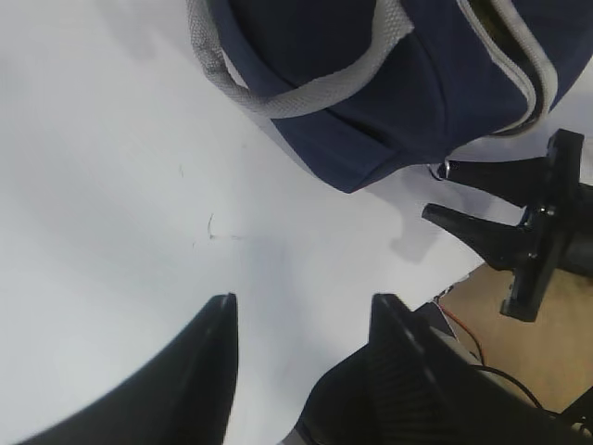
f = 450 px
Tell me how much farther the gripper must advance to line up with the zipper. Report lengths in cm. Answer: ~10.6 centimetres
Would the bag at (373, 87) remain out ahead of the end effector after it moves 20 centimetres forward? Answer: No
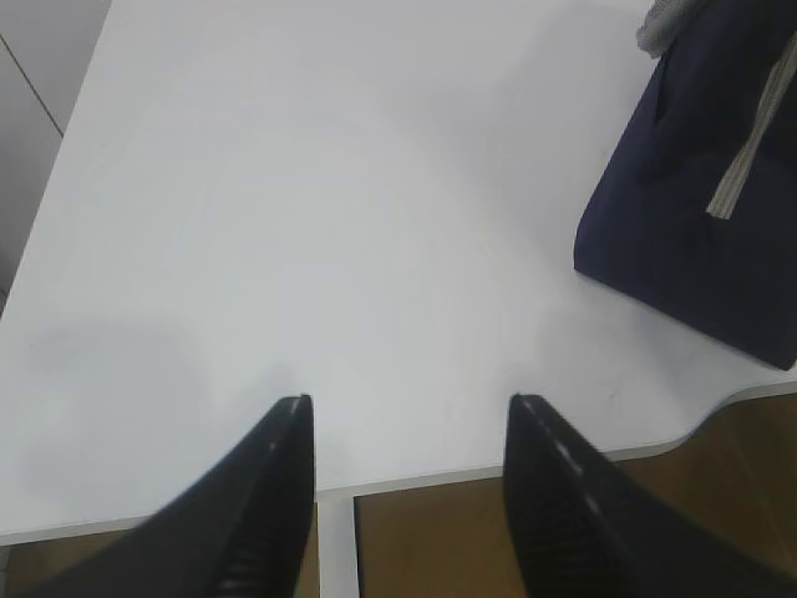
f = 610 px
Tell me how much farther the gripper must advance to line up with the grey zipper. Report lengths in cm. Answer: ~20.0 centimetres
